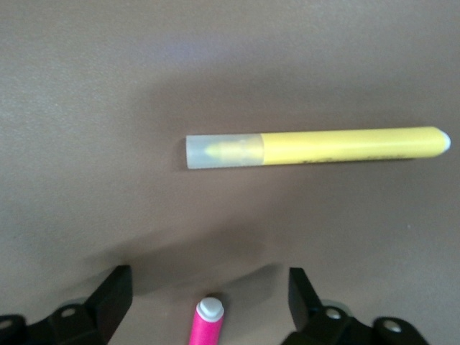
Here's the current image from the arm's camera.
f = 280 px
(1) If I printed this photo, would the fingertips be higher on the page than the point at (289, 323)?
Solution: yes
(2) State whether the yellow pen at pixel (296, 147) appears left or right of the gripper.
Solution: right
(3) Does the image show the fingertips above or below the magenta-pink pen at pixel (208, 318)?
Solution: above
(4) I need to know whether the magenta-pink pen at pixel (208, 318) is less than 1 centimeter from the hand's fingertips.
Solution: no
